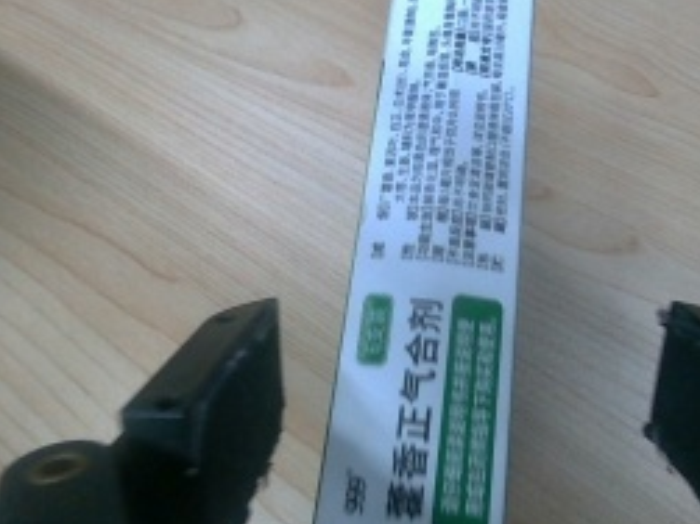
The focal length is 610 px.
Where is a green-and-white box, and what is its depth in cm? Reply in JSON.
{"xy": [416, 450], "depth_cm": 9.0}
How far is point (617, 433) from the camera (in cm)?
18.2
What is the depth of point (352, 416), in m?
0.092
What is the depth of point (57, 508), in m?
0.058
